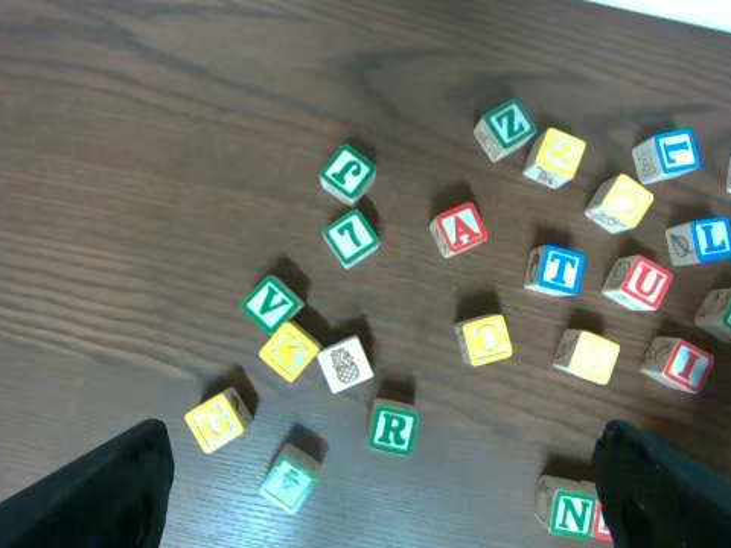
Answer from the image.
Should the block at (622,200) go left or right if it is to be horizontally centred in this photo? left
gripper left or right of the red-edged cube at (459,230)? left
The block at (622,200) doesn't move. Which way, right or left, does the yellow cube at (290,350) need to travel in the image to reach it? right
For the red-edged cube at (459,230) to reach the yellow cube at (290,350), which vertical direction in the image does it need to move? down
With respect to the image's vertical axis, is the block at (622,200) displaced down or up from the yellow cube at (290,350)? up
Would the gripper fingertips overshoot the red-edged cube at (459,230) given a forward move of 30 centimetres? yes
